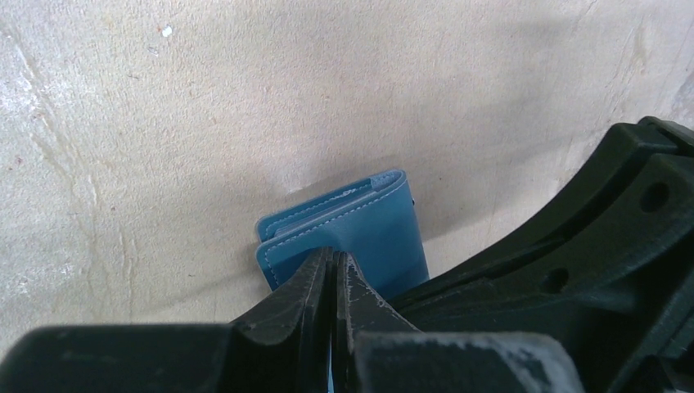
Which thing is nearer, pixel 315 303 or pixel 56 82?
pixel 315 303

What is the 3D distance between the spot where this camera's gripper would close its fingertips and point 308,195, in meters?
0.032

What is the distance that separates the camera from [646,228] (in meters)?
0.086

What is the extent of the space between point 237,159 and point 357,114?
0.057 m

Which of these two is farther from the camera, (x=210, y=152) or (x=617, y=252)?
(x=210, y=152)

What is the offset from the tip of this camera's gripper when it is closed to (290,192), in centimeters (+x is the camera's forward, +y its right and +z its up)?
(1.0, -2.0, 2.7)

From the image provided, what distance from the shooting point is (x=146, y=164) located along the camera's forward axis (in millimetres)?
130

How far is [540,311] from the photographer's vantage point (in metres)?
0.113

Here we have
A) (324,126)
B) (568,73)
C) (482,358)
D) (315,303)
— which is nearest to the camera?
(482,358)

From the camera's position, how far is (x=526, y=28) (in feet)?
0.633

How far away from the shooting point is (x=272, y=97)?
0.471ft

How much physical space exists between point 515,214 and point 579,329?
0.129 meters

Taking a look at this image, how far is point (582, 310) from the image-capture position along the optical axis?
0.109m

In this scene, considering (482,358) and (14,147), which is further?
(14,147)

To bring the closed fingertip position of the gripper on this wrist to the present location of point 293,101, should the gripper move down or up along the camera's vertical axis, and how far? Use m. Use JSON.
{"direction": "up", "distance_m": 0.065}

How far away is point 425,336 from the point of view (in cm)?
3.2

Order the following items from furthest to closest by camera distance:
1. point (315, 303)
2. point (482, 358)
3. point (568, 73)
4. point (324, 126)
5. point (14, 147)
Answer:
point (568, 73)
point (324, 126)
point (14, 147)
point (315, 303)
point (482, 358)

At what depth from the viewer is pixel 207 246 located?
148 mm

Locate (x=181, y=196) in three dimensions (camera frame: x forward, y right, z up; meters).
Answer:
(0.138, -0.067, 0.001)

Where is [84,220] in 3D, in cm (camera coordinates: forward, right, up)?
(12.6, -9.6, -0.8)

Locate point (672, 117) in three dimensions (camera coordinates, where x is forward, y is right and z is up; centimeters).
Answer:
(28.9, 26.5, 6.7)

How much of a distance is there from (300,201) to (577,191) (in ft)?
0.356

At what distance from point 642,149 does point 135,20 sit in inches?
6.39

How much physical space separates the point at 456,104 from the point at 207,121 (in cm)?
12.3

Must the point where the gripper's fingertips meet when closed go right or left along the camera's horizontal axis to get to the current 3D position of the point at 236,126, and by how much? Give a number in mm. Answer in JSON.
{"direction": "left", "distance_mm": 39}

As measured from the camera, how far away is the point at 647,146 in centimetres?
9.9

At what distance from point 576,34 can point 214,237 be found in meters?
0.234
